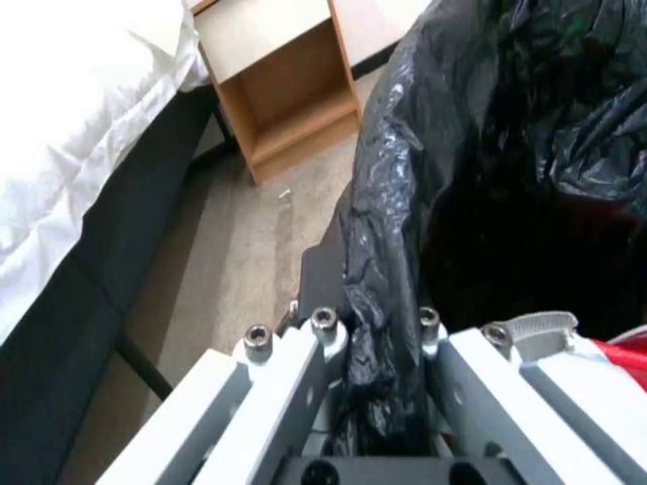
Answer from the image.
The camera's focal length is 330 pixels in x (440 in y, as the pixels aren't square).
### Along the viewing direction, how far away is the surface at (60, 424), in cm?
39.2cm

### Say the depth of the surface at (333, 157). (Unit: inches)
41.1in

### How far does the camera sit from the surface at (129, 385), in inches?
29.4in

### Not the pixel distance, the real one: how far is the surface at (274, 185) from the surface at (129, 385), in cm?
58.9cm

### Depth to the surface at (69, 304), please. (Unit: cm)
44.7cm

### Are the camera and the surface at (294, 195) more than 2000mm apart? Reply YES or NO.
NO

